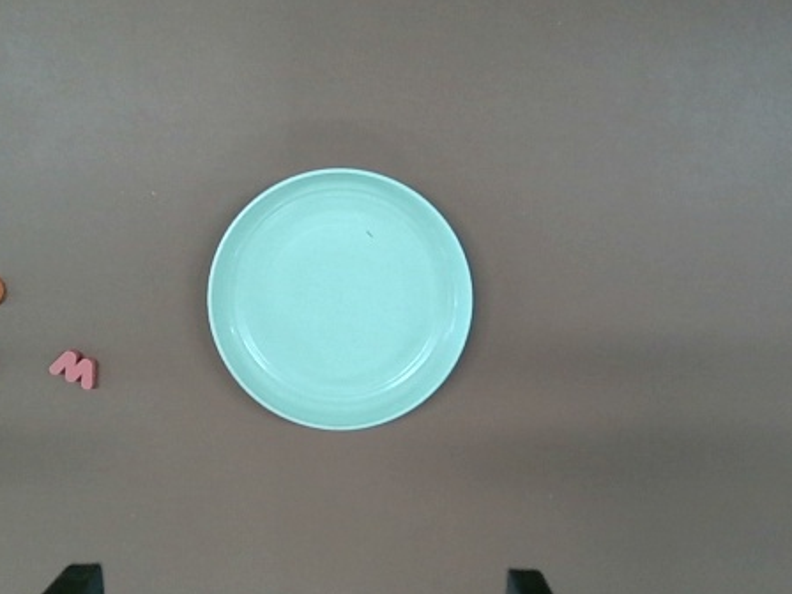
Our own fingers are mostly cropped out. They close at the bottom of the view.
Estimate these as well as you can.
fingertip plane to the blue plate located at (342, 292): 37.6 centimeters
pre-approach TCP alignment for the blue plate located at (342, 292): Right by 0.3 centimeters and up by 5.0 centimeters
